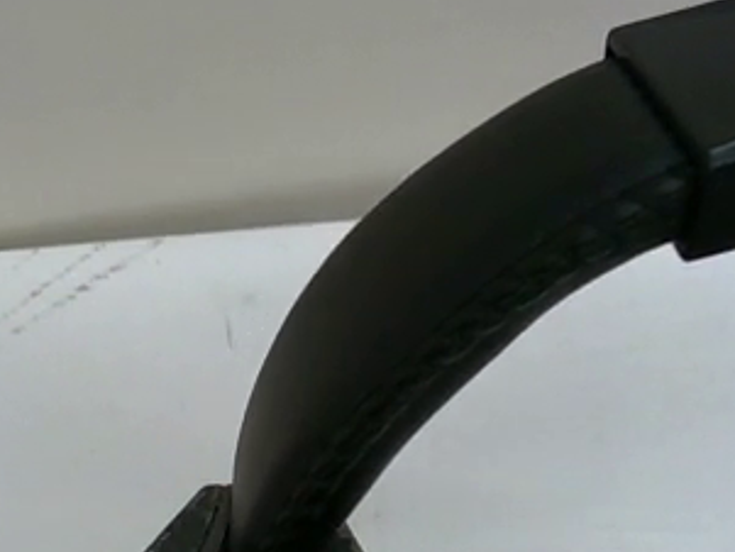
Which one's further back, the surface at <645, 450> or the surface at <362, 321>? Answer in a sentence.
Of the surface at <645, 450> and the surface at <362, 321>, the one farther from the camera is the surface at <645, 450>.

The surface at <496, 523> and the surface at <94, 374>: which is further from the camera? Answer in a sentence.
Of the pair the surface at <496, 523> and the surface at <94, 374>, the one farther out is the surface at <94, 374>.

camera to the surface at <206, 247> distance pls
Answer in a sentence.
The distance from the camera to the surface at <206, 247> is 55.7 cm.

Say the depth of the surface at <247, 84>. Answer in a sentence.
The distance between the lens and the surface at <247, 84> is 47.8 cm.

